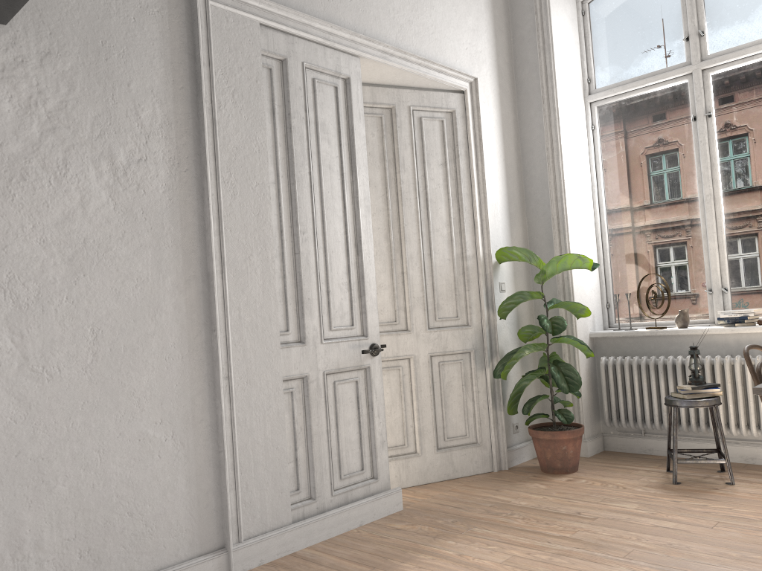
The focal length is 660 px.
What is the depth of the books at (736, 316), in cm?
461.6
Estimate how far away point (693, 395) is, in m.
4.288
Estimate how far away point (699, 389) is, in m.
4.285
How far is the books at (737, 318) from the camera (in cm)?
462.5
